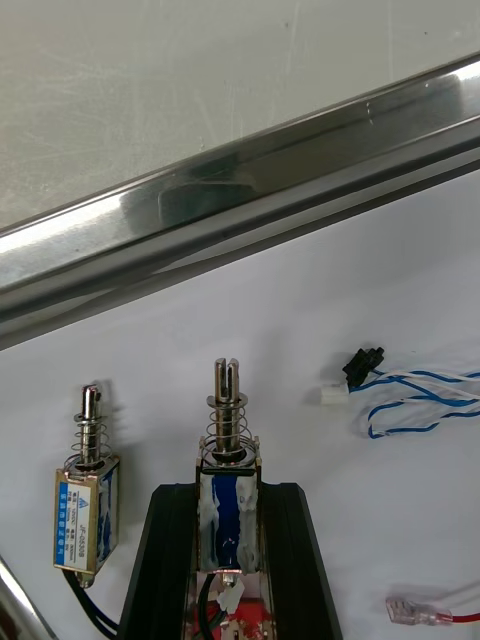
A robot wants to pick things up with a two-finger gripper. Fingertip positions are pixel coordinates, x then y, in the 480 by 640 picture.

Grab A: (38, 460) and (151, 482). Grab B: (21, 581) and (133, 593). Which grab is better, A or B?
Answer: A

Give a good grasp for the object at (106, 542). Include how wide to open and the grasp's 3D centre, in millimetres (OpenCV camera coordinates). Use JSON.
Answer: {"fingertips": [[29, 465], [154, 468]], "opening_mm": 38, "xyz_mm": [-43, 48, 121]}

